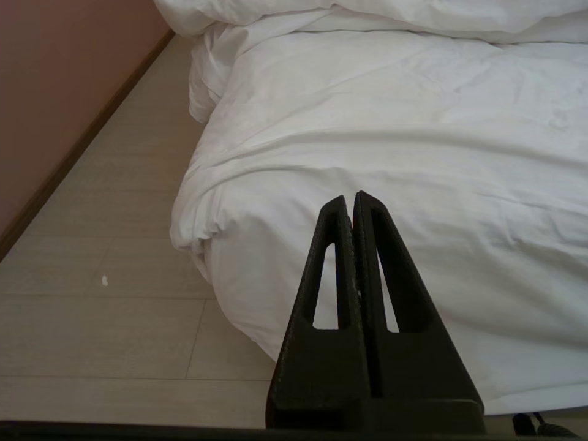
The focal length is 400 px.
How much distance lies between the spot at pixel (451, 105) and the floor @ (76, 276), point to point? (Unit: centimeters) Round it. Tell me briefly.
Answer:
That's roughly 96 centimetres.
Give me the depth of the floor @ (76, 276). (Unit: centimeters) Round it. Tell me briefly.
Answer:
101 centimetres or so.
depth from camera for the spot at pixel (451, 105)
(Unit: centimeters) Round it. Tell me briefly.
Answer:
The spot at pixel (451, 105) sits about 42 centimetres away.
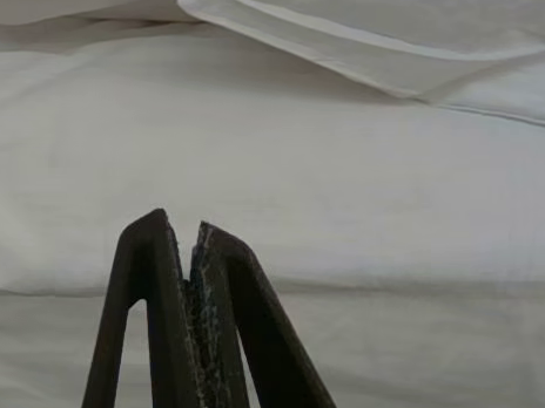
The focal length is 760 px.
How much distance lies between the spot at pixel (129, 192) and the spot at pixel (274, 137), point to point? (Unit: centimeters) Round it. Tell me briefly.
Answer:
That's roughly 8 centimetres.
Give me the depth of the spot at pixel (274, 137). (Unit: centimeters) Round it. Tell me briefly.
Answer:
41 centimetres or so.
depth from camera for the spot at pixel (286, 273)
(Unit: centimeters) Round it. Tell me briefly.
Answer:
The spot at pixel (286, 273) sits about 37 centimetres away.
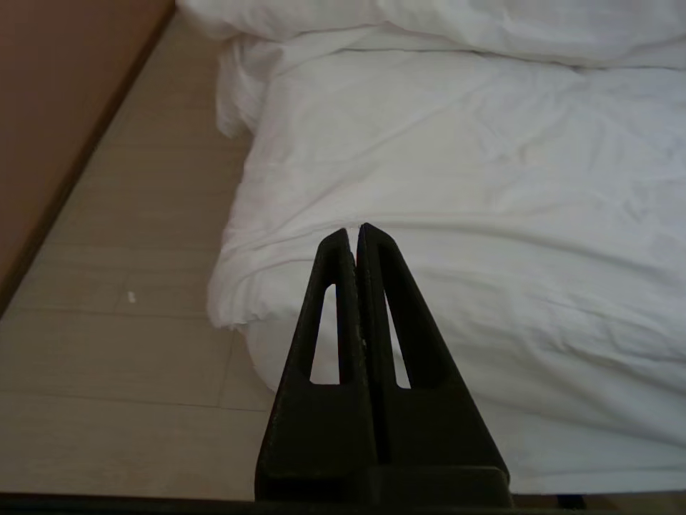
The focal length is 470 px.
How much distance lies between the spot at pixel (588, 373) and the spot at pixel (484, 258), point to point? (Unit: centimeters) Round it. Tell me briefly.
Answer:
That's roughly 14 centimetres.
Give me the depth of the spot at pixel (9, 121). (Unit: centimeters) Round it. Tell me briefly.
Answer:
103 centimetres or so.
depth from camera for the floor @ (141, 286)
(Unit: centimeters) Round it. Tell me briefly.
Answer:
The floor @ (141, 286) sits about 107 centimetres away.
